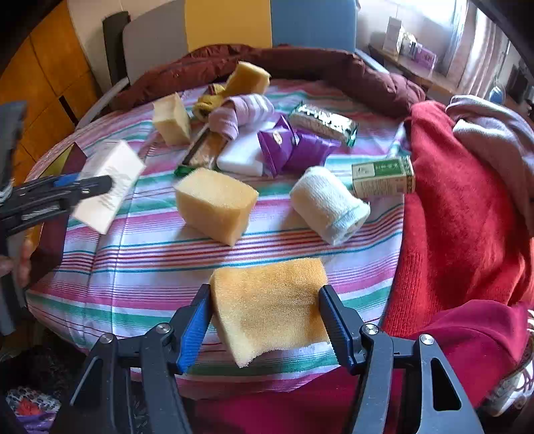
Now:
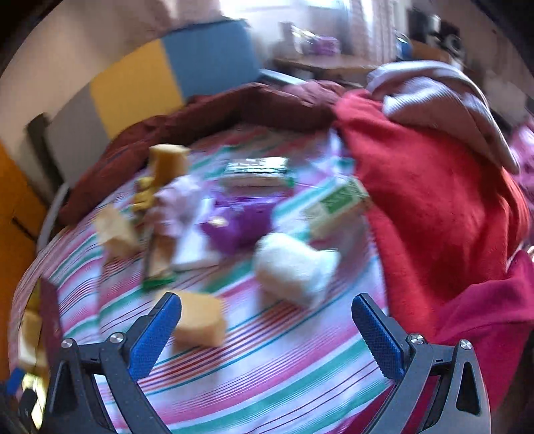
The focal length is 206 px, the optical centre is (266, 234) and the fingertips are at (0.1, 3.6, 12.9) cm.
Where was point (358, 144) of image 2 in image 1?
[421, 140]
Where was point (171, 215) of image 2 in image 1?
[234, 119]
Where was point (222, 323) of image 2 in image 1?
[245, 219]
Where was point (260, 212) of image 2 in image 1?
[315, 148]
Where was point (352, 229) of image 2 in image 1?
[388, 201]
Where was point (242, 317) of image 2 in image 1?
[263, 228]
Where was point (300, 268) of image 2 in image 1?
[334, 200]
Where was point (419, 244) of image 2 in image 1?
[439, 244]
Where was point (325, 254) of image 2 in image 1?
[360, 202]
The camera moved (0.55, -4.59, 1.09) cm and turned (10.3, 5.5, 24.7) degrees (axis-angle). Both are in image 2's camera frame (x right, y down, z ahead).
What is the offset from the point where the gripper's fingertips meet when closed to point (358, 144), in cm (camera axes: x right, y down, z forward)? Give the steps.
Same point in image 1: (421, 140)
Lens distortion: too large to triangulate
Depth by eye ≈ 24.1 cm
Right of the camera ≈ 12.7 cm
Down from the camera ≈ -12.2 cm
From the fingertips = (right, down, depth) − fingertips = (12.7, -12.2, 24.1) − (0.1, 3.6, 12.9) = (12.6, -15.8, 11.2) cm
Between the fingers? no
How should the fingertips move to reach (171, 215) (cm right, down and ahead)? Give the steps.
Same point in image 1: (234, 119)
Lens distortion: too large to triangulate
Depth by eye ≈ 22.6 cm
Right of the camera ≈ -11.2 cm
Down from the camera ≈ -2.3 cm
From the fingertips = (right, down, depth) − fingertips = (-11.2, -2.3, 22.6) − (0.1, 3.6, 12.9) = (-11.3, -5.9, 9.7) cm
Between the fingers? no
